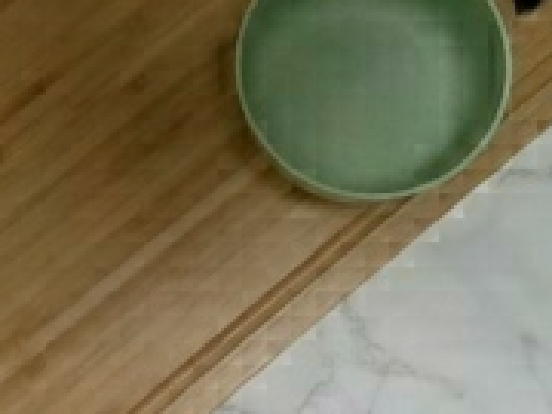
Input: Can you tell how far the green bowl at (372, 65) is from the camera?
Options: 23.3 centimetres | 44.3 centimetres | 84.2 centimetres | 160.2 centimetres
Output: 44.3 centimetres
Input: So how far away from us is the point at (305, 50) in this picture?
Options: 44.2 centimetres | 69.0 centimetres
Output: 44.2 centimetres
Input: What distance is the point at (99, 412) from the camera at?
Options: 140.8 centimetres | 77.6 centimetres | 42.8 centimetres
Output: 42.8 centimetres
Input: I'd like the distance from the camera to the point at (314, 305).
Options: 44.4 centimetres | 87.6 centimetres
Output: 44.4 centimetres
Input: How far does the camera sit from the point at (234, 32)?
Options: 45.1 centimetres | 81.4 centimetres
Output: 45.1 centimetres
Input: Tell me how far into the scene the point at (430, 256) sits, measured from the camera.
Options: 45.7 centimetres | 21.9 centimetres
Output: 45.7 centimetres
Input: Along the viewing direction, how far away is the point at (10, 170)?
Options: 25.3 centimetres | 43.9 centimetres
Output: 43.9 centimetres
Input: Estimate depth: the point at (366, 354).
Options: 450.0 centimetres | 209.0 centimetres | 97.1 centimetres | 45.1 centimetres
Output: 45.1 centimetres
